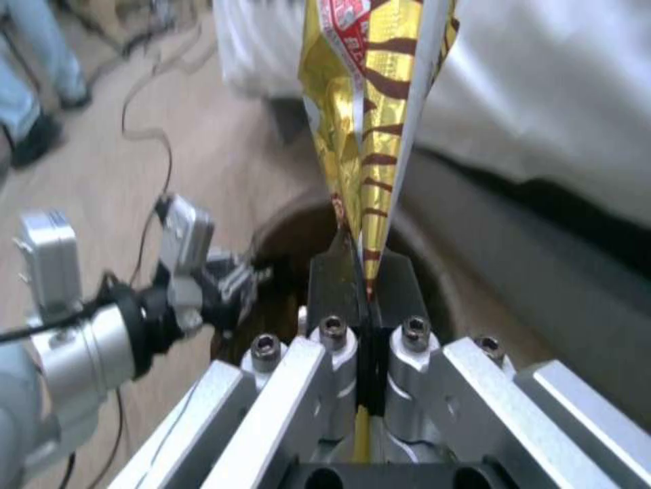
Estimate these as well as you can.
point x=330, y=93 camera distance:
131 millimeters
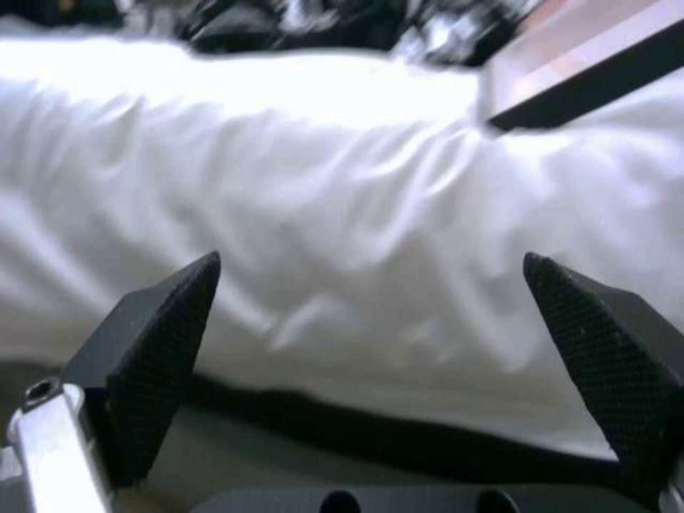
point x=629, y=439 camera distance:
80 millimeters
